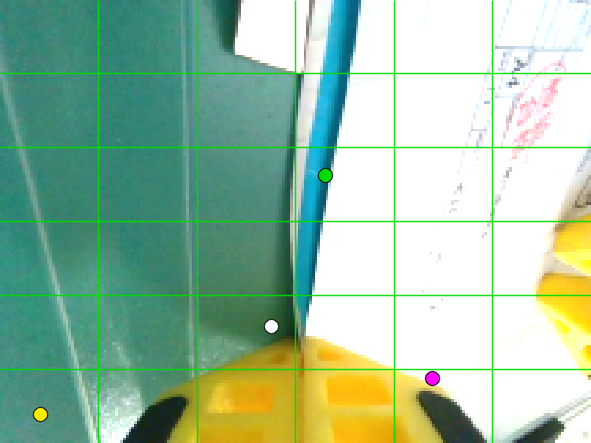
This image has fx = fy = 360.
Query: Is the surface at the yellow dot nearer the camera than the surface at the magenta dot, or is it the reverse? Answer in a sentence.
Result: Of the surface at the magenta dot and the surface at the yellow dot, the one nearer the lens is the surface at the yellow dot.
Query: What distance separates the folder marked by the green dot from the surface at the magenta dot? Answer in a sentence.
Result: The distance separating the folder marked by the green dot and the surface at the magenta dot is roughly 11.1 centimeters.
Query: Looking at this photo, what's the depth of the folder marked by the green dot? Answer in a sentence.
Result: From the viewpoint of this photo, the folder marked by the green dot is 6.5 centimeters away.
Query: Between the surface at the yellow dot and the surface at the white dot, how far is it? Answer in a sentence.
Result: As the crow flies, the surface at the white dot to the surface at the yellow dot is 4.5 centimeters.
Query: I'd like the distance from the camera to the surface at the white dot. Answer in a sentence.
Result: The surface at the white dot is at a depth of 8.1 centimeters.
